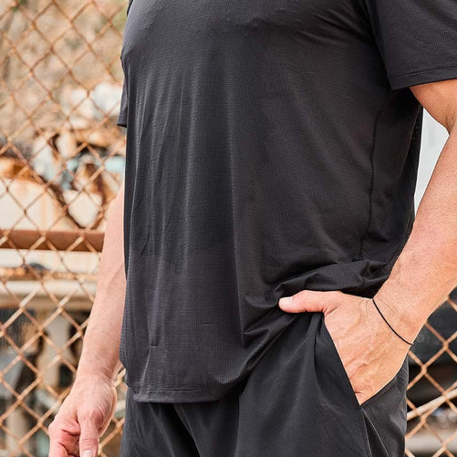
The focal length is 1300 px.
the black cord bracelet at pixel column 388, row 323 camera depth - 156 cm
the black cord bracelet at pixel column 388, row 323 size along longest axis - 8 cm
